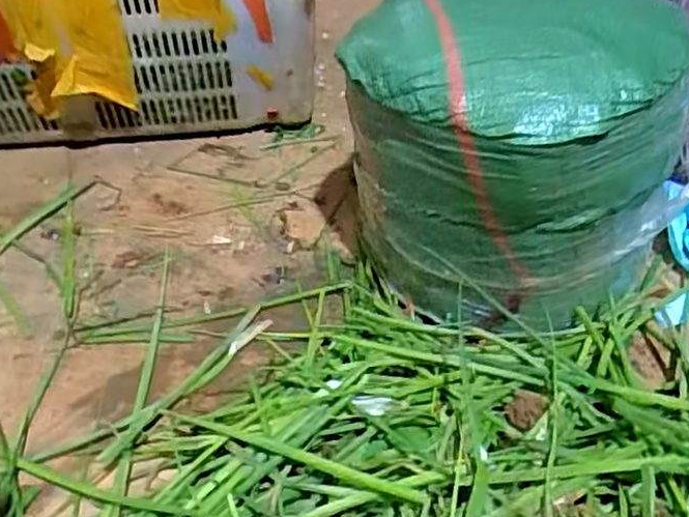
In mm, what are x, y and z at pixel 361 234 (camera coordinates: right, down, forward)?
(18, -26, 753)

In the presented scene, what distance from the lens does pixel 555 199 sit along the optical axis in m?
0.532

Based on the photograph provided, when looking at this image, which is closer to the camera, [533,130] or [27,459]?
[533,130]

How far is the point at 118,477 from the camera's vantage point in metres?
0.564

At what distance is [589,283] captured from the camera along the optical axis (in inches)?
23.82

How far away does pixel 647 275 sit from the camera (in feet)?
2.382

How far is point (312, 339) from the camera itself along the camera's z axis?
0.651m

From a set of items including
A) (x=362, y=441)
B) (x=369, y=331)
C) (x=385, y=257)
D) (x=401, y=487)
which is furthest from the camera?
(x=385, y=257)

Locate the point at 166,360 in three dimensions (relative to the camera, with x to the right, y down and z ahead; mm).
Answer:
(-164, 94, 654)

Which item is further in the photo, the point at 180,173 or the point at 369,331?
the point at 180,173

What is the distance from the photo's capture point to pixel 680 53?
0.562 meters

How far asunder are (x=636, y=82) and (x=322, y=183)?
405 millimetres

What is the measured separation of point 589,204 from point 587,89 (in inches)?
3.61

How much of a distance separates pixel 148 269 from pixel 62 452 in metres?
0.219

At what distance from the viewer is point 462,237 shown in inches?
22.85

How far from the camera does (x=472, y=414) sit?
1.766 ft

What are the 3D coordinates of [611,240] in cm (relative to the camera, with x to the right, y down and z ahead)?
(22.7, -1.5, 58.4)

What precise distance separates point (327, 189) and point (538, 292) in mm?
313

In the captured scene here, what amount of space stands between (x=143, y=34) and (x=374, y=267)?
15.28 inches

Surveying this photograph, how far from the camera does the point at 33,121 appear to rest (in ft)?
2.870

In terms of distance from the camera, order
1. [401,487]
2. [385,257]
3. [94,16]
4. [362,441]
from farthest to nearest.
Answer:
[94,16] → [385,257] → [362,441] → [401,487]

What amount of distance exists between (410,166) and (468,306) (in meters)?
0.140

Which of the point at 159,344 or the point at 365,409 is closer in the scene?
the point at 365,409
